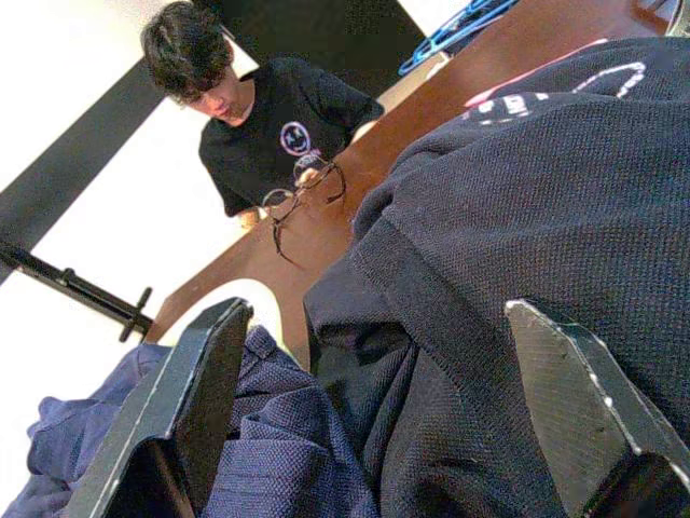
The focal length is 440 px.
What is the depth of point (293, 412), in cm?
18.7
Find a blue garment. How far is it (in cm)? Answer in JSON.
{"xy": [288, 464], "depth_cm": 16.7}
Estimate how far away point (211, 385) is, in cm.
8.3
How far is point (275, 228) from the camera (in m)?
0.67
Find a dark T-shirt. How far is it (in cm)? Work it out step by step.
Location: (305, 112)
Endpoints: (212, 178), (337, 78)
Size in the image = sqrt((337 - 212)**2 + (178 - 78)**2) = 160 px
Real size ~ 39.2 cm
Distance = focal length * real size / size in the image = 440 * 39.2 / 160 = 107.8 cm
